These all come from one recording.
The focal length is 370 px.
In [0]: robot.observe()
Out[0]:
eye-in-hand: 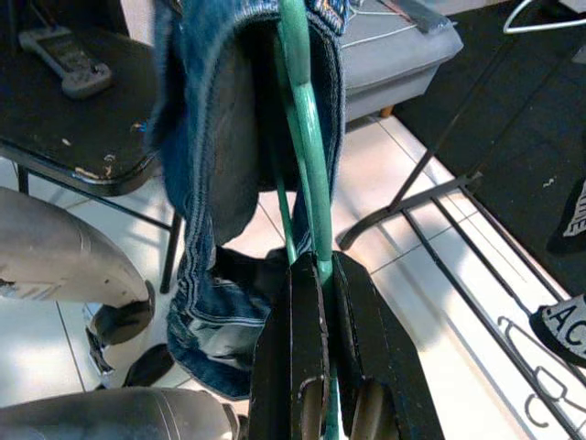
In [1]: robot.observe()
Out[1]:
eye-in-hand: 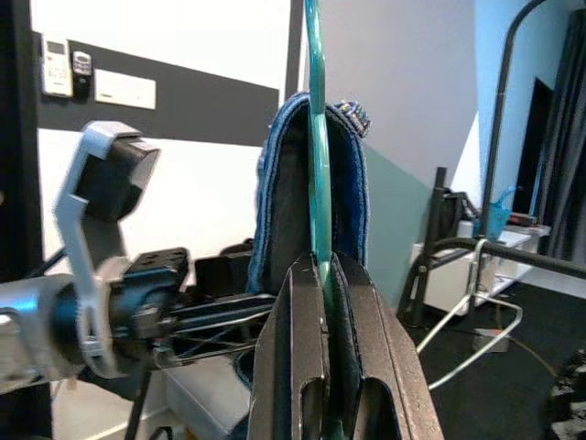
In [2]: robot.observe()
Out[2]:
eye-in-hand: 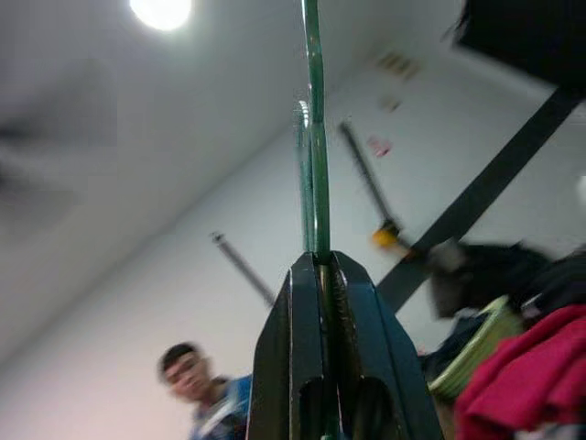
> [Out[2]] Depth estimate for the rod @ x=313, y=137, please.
It's 10.5 centimeters away.
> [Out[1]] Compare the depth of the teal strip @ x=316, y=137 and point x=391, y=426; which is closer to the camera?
Point x=391, y=426 sits closer.
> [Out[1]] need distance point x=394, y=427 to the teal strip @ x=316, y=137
It's about 6.8 centimeters.
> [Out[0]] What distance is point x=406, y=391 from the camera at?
Point x=406, y=391 sits about 6.4 centimeters away.
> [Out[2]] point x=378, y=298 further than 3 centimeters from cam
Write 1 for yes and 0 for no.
1
